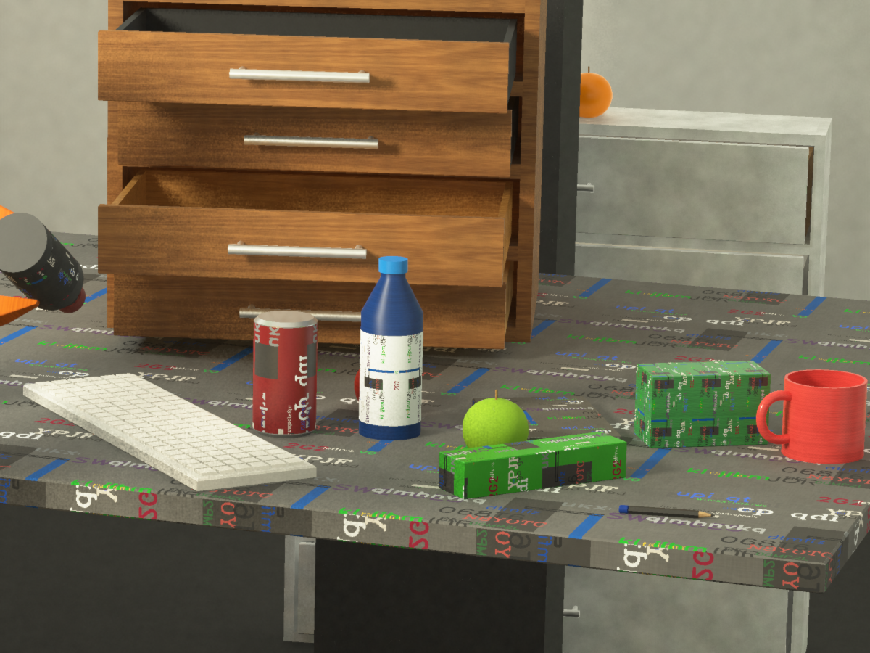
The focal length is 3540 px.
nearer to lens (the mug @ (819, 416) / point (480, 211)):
the mug @ (819, 416)
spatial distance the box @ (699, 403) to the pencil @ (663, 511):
1 foot
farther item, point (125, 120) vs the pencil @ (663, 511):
point (125, 120)
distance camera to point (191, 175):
14 feet
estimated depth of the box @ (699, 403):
12 feet
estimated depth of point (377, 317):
12 feet
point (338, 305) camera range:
13 feet
